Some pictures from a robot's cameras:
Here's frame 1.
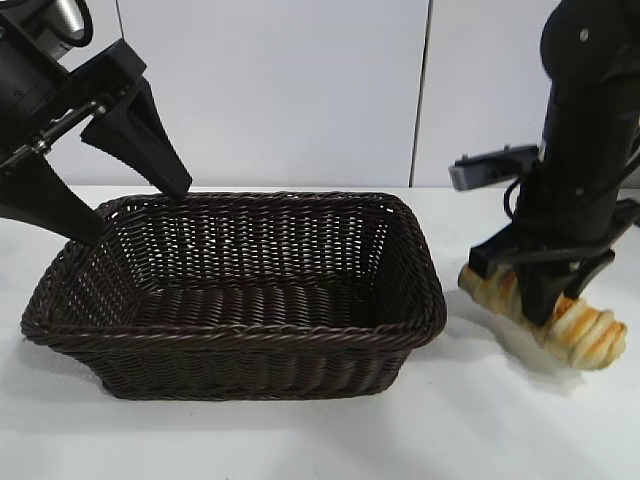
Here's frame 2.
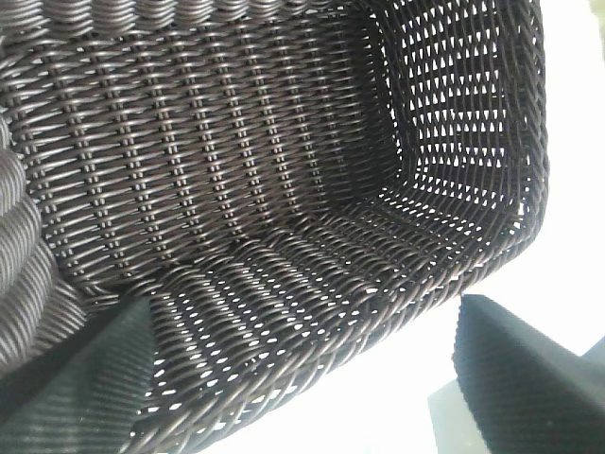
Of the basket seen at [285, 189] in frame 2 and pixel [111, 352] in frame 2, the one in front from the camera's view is pixel [111, 352] in frame 2.
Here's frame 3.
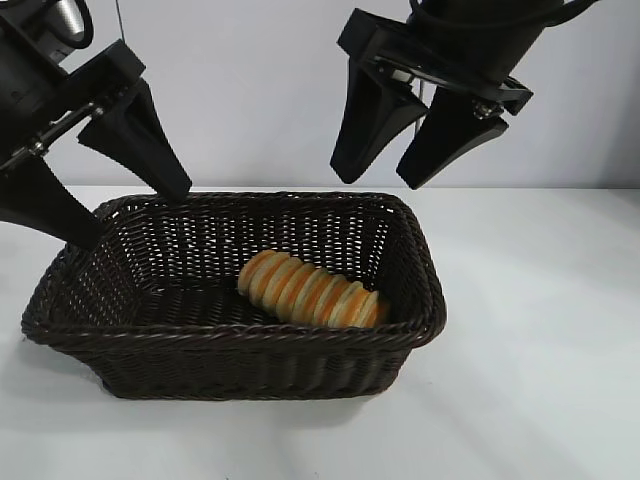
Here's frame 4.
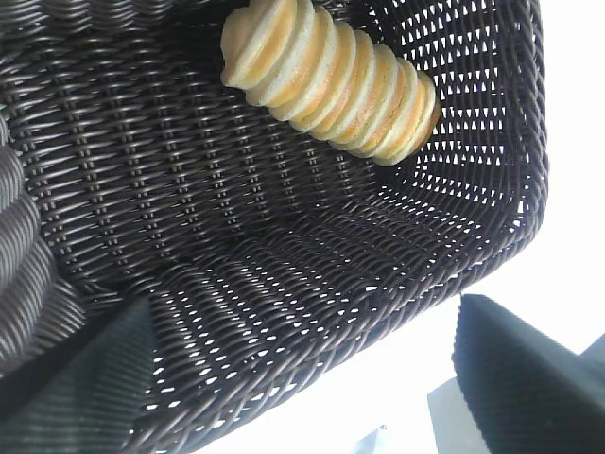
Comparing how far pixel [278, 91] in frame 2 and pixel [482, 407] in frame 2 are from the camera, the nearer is pixel [482, 407] in frame 2.
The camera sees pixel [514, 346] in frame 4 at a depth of 10.0 cm.
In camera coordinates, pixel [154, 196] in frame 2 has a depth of 29.9 cm.
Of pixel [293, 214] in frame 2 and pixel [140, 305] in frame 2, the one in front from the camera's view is pixel [140, 305] in frame 2.
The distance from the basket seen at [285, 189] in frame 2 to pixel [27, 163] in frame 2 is 15.7 cm.
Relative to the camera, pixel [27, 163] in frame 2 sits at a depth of 26.1 cm.
